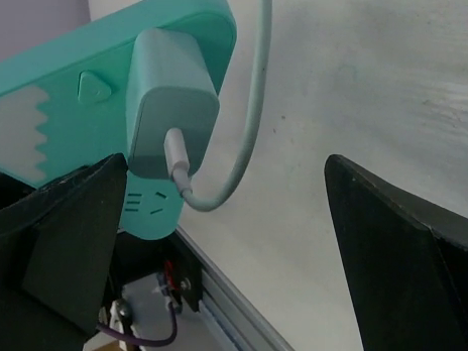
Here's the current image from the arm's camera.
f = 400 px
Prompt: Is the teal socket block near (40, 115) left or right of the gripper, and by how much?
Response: left 78 mm

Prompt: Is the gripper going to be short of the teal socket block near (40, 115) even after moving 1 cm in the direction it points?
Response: yes

